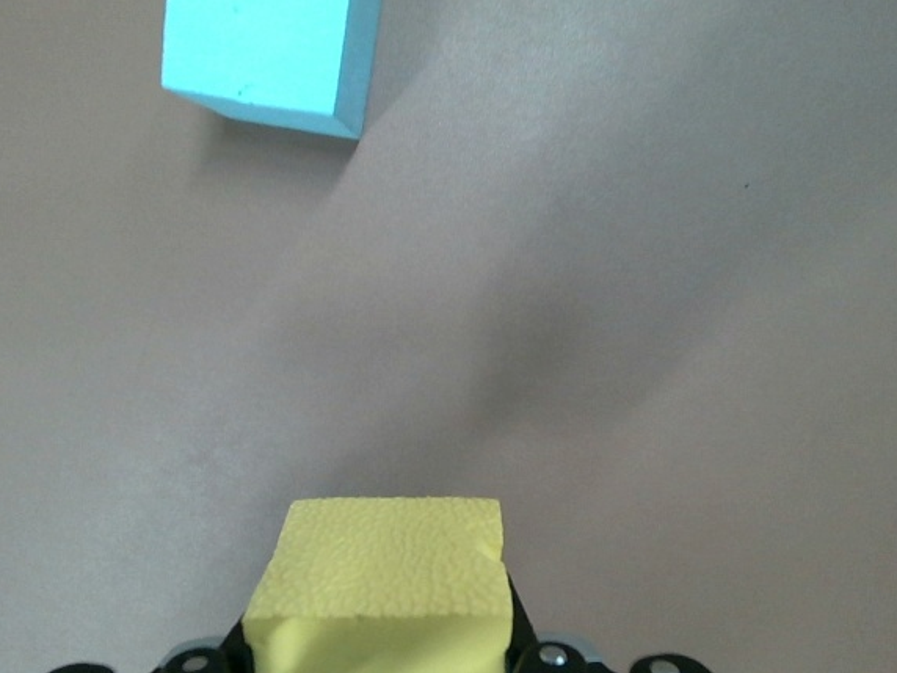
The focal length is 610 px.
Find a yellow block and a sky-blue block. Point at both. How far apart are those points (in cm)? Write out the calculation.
Yellow block: pixel (380, 620), depth ≈ 11.7 cm
Sky-blue block: pixel (272, 60), depth ≈ 19.7 cm
Gap in the image plane ≈ 15.6 cm
Depth gap = 19.7 − 11.7 = 8.0 cm
Straight-line distance = √(gap in the image plane² + depth gap²) = √(15.6² + 8.0²) = 17.5 cm
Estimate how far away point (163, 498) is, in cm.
30.2
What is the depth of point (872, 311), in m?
0.27
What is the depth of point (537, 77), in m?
0.25
